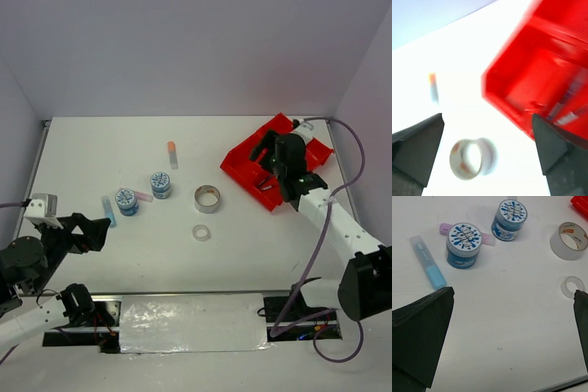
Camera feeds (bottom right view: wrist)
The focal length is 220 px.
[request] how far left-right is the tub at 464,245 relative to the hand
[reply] 9.7 cm left.
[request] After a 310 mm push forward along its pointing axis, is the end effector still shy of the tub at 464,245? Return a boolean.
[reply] False
